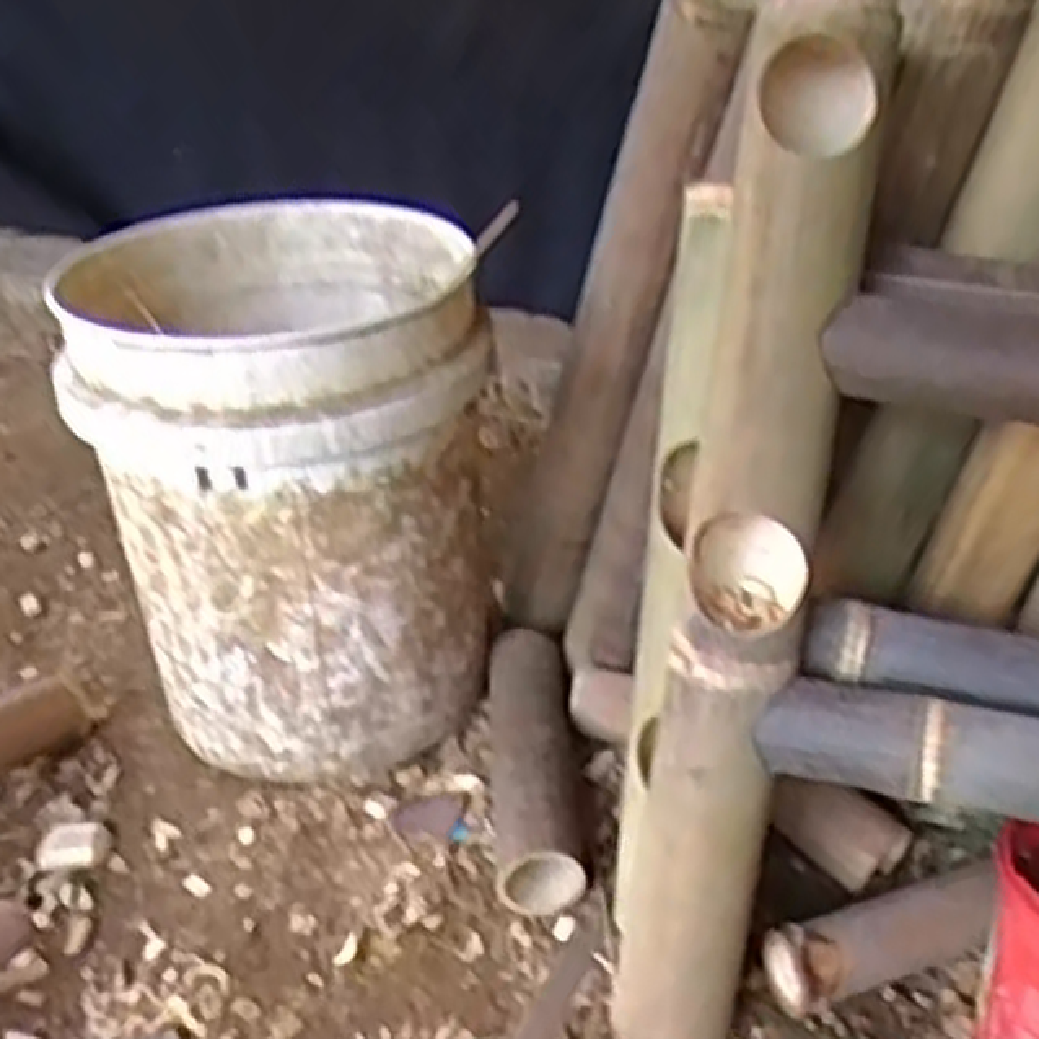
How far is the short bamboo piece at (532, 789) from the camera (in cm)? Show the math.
Edges: (523, 628), (544, 918)
Real size ≈ 22.5 cm
Size in the image = sqrt((544 - 523)^2 + (918 - 628)^2) = 291 px
Focal length ≈ 1310 px
Distance from the camera = focal length * real size / size in the image = 1310 * 22.5 / 291 = 101.3 cm
